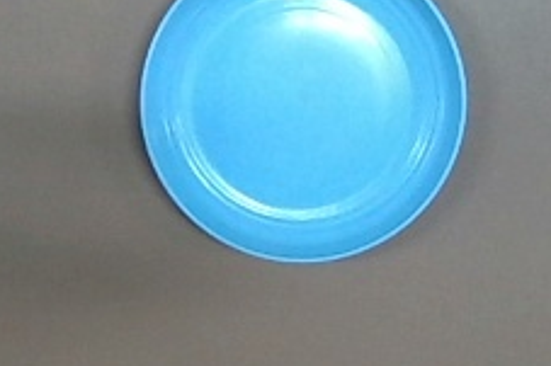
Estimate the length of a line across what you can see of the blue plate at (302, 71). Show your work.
Actual size: about 19.6 cm
Opposite edges: (141, 100), (464, 100)
Size in the image = 464 - 141 = 323 px
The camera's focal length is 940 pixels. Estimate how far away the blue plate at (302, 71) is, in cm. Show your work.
Depth = focal length * actual size / size in the image = 940 * 19.6 / 323 = 57.0 cm
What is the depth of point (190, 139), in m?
0.590
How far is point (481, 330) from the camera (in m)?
0.616
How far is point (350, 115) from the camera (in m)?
0.587
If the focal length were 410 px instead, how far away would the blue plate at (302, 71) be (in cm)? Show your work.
Depth = focal length * actual size / size in the image = 410 * 19.6 / 323 = 24.9 cm
